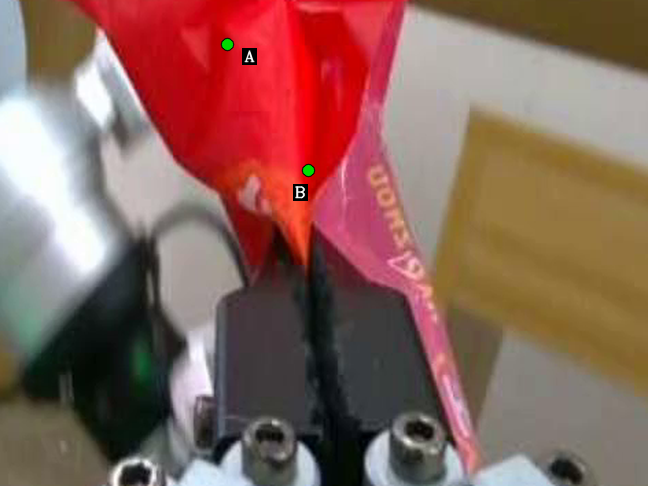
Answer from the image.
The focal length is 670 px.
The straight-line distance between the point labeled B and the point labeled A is 24 mm.
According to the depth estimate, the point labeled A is 127 mm from the camera.
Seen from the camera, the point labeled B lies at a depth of 132 mm.
